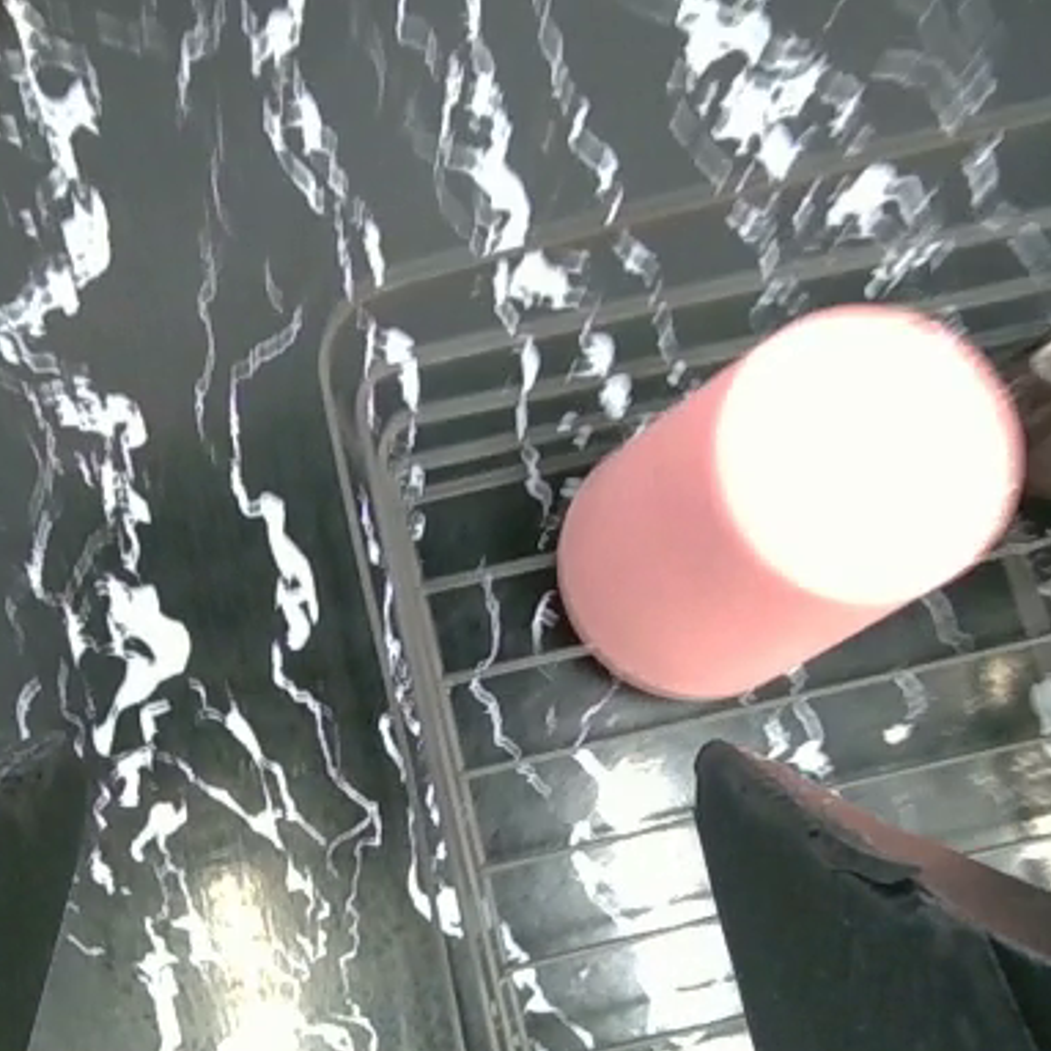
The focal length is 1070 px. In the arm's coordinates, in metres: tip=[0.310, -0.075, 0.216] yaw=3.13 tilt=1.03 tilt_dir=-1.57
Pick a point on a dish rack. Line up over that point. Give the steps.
Dish rack: pixel (986, 720)
Spot straight below the gripper: (406, 782)
Gap right in the picture ≈ 0.196 m
Gap up in the picture ≈ 0.022 m
Picture right, in the arm's axes = (cos(yaw), sin(yaw)) = (cos(3.13), sin(3.13)) = (-1.000, 0.012)
Picture up, in the arm's axes = (-sin(yaw), cos(yaw)) = (-0.012, -1.000)
Move = gap right × picture right + gap up × picture up = 0.196 × (-1.000, 0.012) + 0.022 × (-0.012, -1.000) = (-0.196, -0.020) m
New position = tip + move = (0.310, -0.075) + (-0.196, -0.020) = (0.114, -0.095) m
Distance to move = √((-0.196)² + (-0.020)²) = 0.197 m
Already lined up (within 0.02 m)? 0.197 ≥ 0.02, so no
